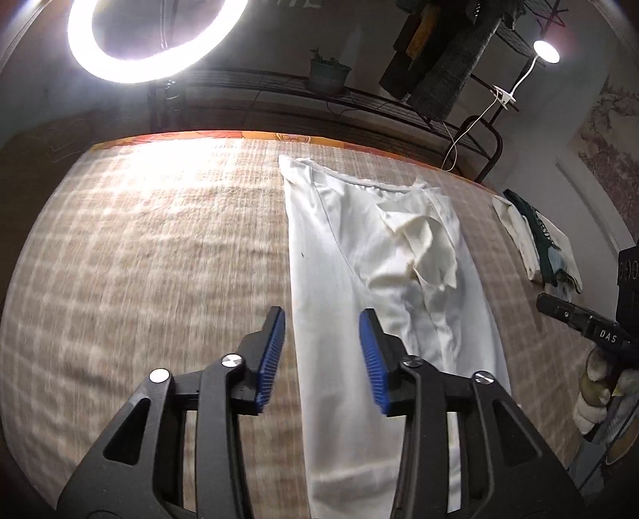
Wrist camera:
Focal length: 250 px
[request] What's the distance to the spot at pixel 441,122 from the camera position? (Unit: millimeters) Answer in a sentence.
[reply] The range from the camera to the spot at pixel 441,122 is 651mm.
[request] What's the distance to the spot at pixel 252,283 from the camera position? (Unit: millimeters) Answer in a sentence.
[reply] The range from the camera to the spot at pixel 252,283 is 193mm.
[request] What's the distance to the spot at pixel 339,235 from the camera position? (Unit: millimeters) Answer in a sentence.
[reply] The range from the camera to the spot at pixel 339,235 is 239mm.
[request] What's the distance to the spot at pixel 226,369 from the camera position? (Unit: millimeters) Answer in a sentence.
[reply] The range from the camera to the spot at pixel 226,369 is 72mm.
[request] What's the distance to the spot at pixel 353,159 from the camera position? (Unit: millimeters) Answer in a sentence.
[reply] The range from the camera to the spot at pixel 353,159 is 337mm.
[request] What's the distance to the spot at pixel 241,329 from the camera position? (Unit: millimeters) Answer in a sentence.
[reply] The range from the camera to the spot at pixel 241,329 is 169mm.
